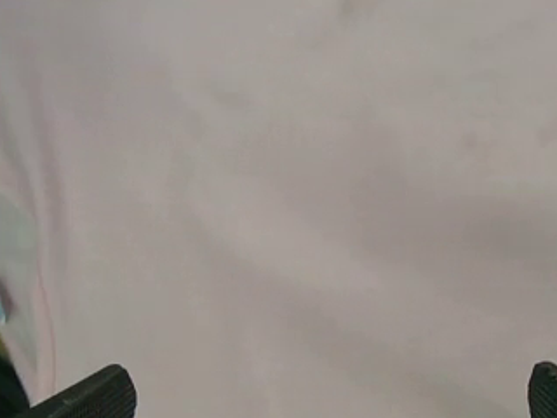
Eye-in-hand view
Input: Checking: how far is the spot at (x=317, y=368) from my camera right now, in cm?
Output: 30.4 cm
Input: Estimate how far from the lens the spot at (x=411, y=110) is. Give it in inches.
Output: 11.2 in
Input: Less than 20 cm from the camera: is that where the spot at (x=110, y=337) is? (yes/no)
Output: no
